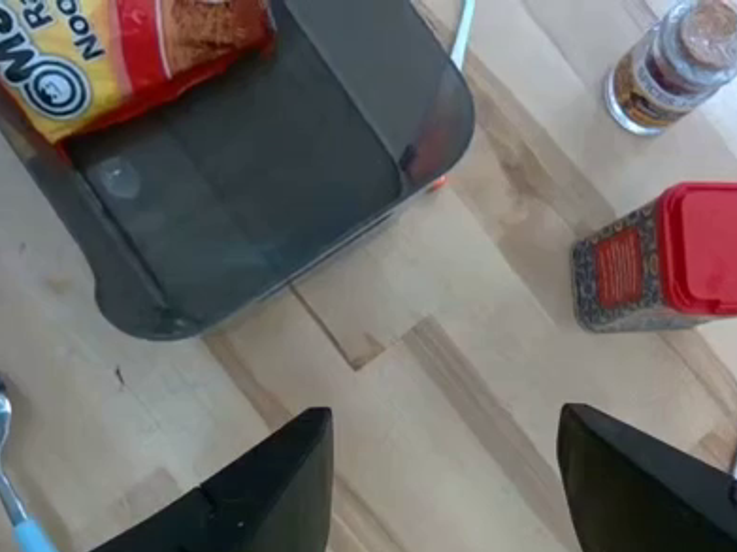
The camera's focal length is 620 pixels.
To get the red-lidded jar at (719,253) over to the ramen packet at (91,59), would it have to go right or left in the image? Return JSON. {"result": "left"}
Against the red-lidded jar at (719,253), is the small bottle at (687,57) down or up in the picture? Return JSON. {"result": "up"}
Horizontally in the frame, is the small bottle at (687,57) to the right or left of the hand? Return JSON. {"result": "right"}
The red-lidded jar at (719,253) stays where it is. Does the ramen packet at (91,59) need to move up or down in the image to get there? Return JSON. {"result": "down"}
